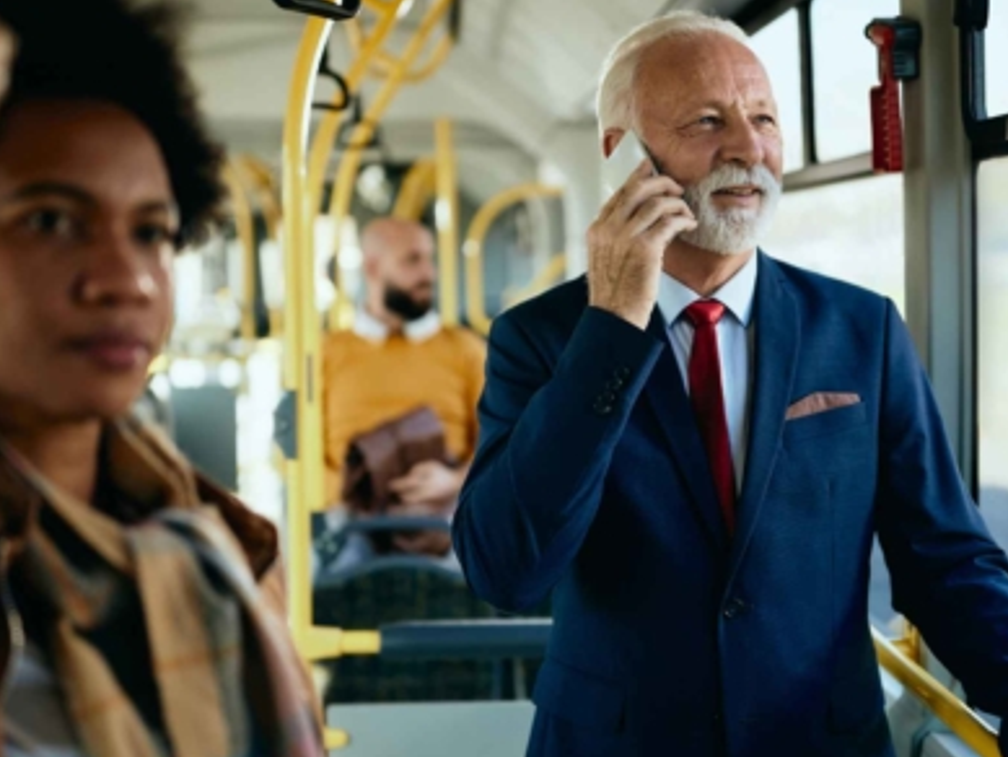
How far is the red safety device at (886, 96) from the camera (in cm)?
227.7
